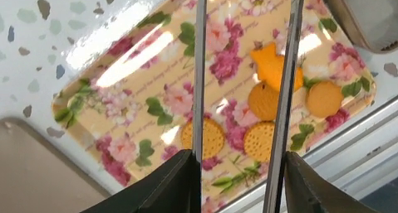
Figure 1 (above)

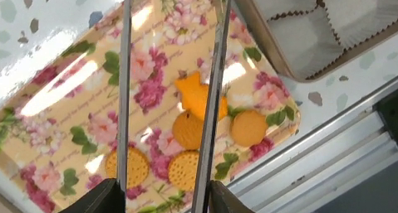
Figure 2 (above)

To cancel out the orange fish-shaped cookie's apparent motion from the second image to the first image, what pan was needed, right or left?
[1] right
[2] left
[1] right
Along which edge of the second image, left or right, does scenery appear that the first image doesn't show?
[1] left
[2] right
[2] right
